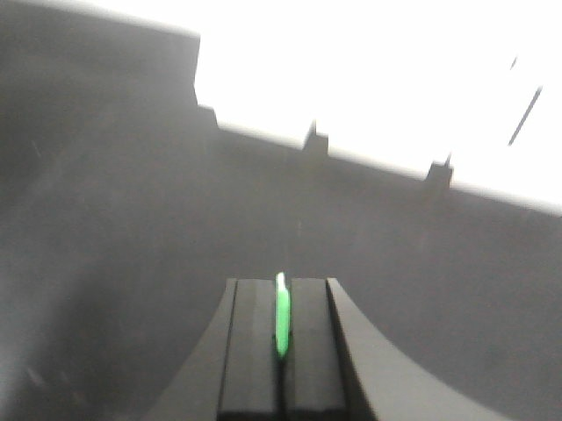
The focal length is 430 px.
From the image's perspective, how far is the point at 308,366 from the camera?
0.264 feet

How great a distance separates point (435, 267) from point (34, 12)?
0.840m

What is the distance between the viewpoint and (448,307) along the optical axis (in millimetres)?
434

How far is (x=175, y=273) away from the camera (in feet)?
1.500

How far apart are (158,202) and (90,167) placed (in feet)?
0.368

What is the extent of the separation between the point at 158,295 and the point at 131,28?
555mm

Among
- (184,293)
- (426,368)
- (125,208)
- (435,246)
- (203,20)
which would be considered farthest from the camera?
(203,20)

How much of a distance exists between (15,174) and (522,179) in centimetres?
59.8

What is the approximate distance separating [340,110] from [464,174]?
165 mm

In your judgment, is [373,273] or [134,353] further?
[373,273]

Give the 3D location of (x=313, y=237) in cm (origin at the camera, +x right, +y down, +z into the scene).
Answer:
(3.9, 4.5, 48.9)

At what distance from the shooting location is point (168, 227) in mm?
497

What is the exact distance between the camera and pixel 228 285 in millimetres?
112

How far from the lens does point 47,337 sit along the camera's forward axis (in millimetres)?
411

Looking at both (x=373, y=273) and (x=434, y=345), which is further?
(x=373, y=273)

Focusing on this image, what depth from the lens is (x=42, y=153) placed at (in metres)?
0.577

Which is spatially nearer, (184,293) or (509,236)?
(184,293)

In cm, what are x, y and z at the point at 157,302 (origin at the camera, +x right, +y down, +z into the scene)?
(-12.1, 10.5, 43.6)

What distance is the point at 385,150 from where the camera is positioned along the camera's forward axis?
20.81 inches

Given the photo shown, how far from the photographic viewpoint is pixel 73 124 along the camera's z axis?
61.9 cm

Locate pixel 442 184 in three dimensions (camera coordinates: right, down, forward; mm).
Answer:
(202, -16, 541)

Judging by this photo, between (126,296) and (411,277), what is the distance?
293 mm

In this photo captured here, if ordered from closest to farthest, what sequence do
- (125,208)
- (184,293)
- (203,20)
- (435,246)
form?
(184,293) → (435,246) → (125,208) → (203,20)
